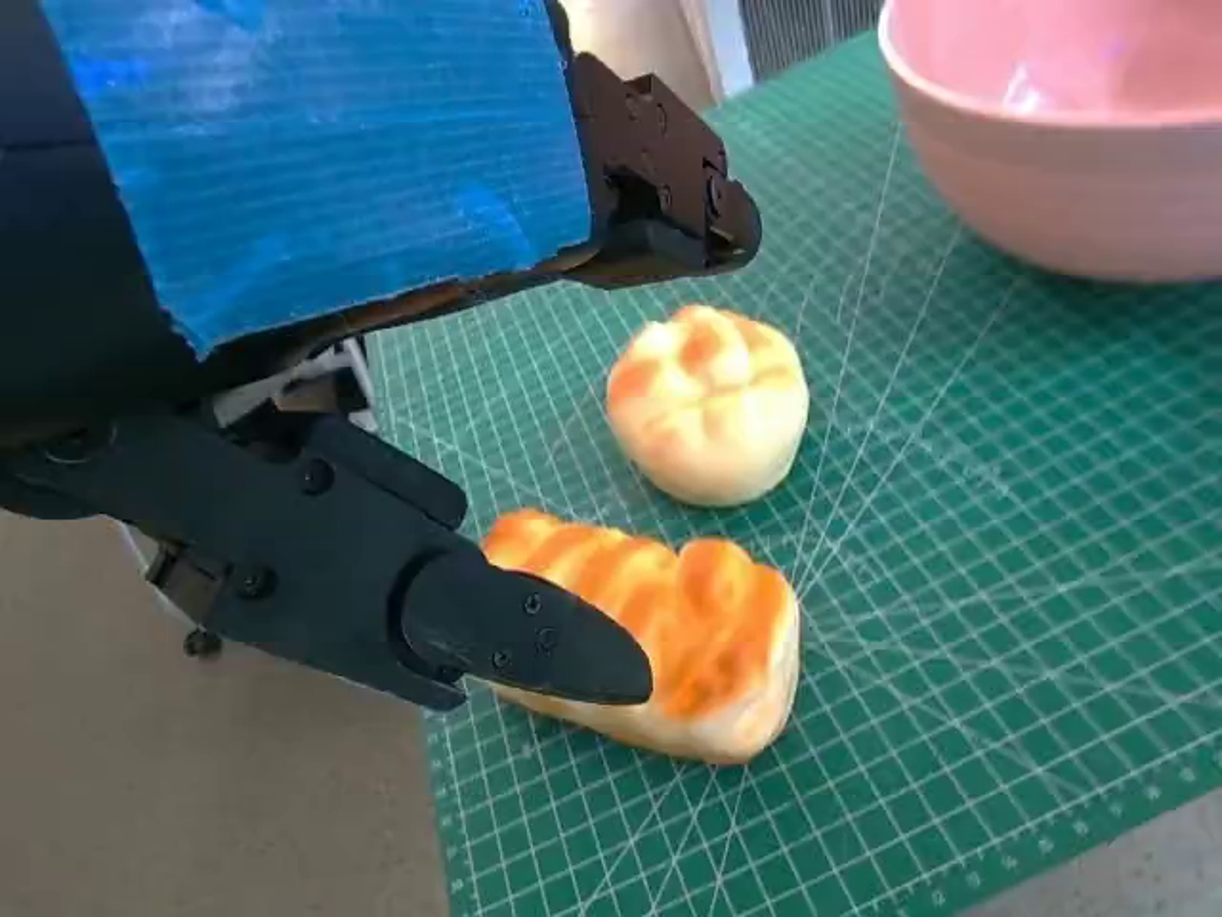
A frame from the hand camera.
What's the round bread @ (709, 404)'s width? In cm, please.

7.3 cm

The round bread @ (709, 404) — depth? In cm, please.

Close to 25.5 cm.

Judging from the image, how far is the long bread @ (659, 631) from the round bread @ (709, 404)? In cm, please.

Close to 8.9 cm.

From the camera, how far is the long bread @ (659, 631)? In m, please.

Roughly 0.198 m.

